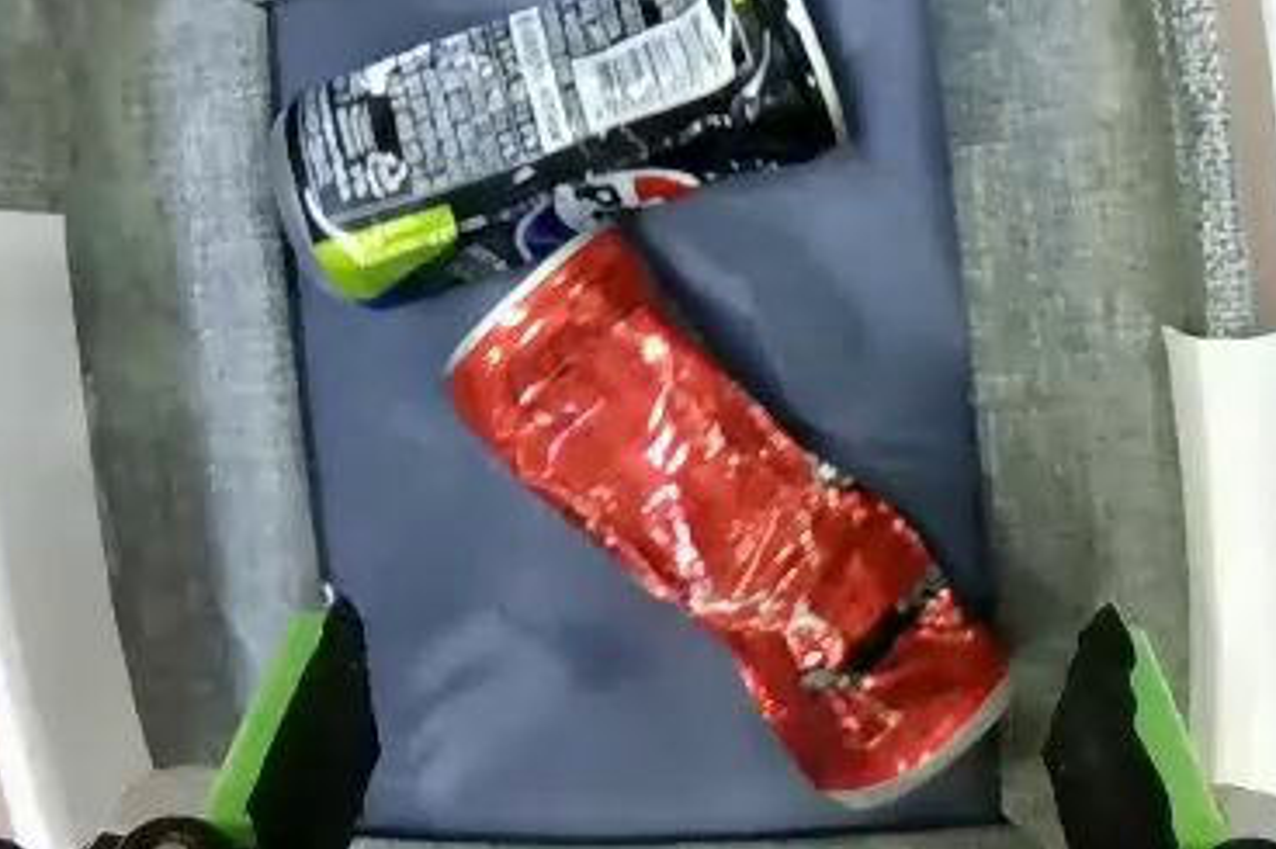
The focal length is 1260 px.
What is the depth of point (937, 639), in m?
0.24
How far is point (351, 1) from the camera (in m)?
0.29
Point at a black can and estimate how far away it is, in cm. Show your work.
Position in the image: (438, 168)
Edge pixels: (285, 221), (810, 22)
Size in the image = sqrt((810 - 285)^2 + (221 - 22)^2) = 561 px
Real size ≈ 11.1 cm
Depth = focal length * real size / size in the image = 1260 * 11.1 / 561 = 24.9 cm
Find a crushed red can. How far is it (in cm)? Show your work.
Position in the image: (601, 403)
Edge pixels: (511, 292), (960, 755)
Size in the image = sqrt((960 - 511)^2 + (755 - 292)^2) = 645 px
Real size ≈ 12.7 cm
Depth = focal length * real size / size in the image = 1260 * 12.7 / 645 = 24.8 cm
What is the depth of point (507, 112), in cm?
24.6
